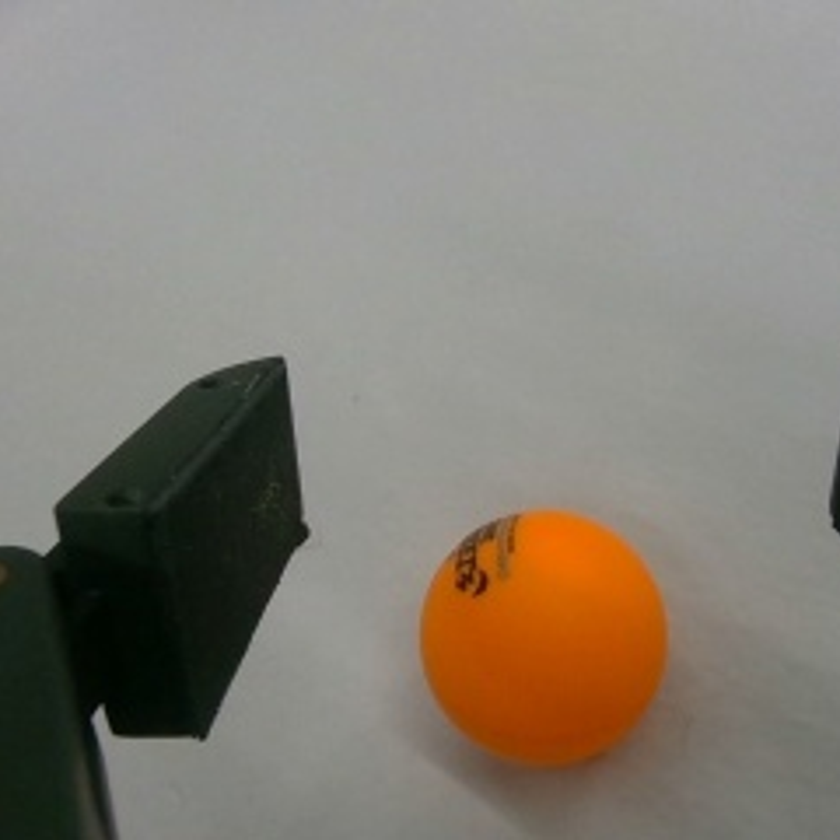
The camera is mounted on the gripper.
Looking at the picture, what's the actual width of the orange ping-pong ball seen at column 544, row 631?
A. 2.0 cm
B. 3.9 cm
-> B. 3.9 cm
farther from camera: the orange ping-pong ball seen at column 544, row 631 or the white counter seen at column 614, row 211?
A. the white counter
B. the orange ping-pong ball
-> A. the white counter
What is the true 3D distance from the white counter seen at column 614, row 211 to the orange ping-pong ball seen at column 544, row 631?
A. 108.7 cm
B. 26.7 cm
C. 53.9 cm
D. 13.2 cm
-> D. 13.2 cm
